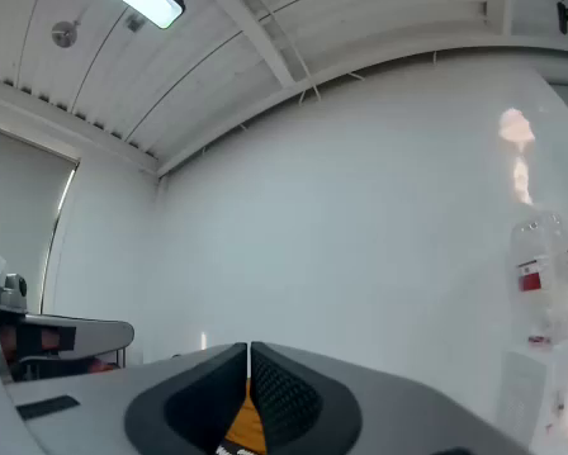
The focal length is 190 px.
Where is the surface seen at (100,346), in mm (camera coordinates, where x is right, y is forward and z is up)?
(-140, 90, -93)

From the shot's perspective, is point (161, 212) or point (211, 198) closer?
point (211, 198)

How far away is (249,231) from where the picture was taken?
1389 millimetres

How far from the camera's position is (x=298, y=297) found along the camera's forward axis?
1074 millimetres

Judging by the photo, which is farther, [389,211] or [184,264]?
[184,264]

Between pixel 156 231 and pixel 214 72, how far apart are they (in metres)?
1.79

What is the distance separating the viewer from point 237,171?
1.68 metres

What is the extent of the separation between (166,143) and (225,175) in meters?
1.07

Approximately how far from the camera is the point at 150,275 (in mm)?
1739

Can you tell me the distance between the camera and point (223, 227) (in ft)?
4.95

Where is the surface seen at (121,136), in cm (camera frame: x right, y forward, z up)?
(-188.2, 168.5, 116.4)

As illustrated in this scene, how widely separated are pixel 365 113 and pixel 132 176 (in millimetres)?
2500

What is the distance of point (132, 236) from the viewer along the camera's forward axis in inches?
68.89

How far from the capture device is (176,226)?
1798 mm

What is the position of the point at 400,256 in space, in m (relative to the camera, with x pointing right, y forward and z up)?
(0.602, 0.941, -0.140)

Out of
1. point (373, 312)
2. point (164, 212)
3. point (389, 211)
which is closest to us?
point (373, 312)

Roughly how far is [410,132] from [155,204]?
2.67m

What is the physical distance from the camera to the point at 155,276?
66.56 inches

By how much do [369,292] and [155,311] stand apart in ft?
6.17

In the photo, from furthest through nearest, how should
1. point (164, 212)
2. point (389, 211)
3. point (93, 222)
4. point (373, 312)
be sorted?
point (164, 212)
point (93, 222)
point (389, 211)
point (373, 312)

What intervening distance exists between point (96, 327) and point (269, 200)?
1.34m

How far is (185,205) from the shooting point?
185.2cm

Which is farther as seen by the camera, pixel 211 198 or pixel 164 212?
pixel 164 212
